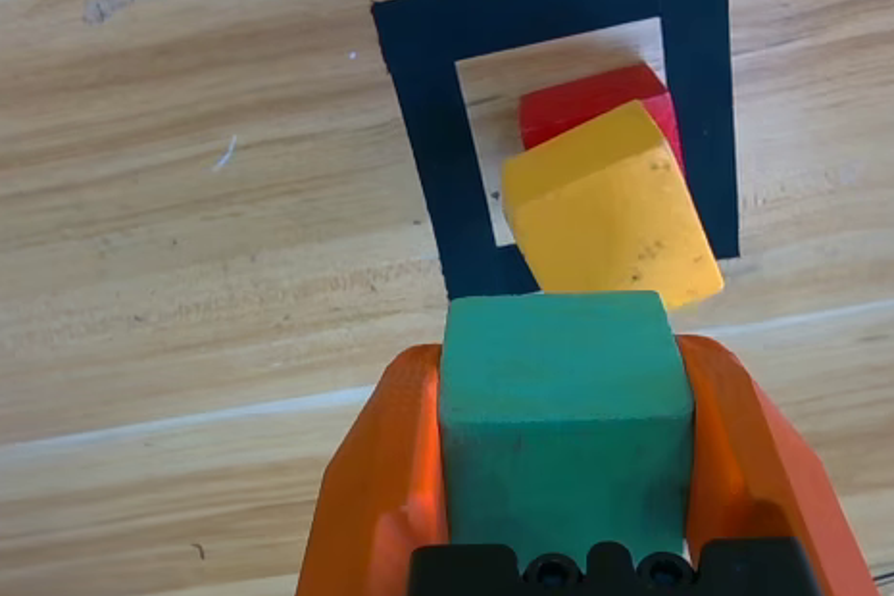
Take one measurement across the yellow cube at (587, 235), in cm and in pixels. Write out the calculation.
True size ≈ 3.9 cm
Edges: (527, 263), (686, 191)
Size in the image = sqrt((686 - 527)^2 + (263 - 191)^2) = 175 px
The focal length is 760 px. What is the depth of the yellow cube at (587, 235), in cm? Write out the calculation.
Depth = focal length * true size / size in the image = 760 * 3.9 / 175 = 16.9 cm
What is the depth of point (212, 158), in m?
0.24
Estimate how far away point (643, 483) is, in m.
0.12
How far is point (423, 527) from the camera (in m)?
0.10
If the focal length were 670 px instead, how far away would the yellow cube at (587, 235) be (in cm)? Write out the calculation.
Depth = focal length * true size / size in the image = 670 * 3.9 / 175 = 14.9 cm
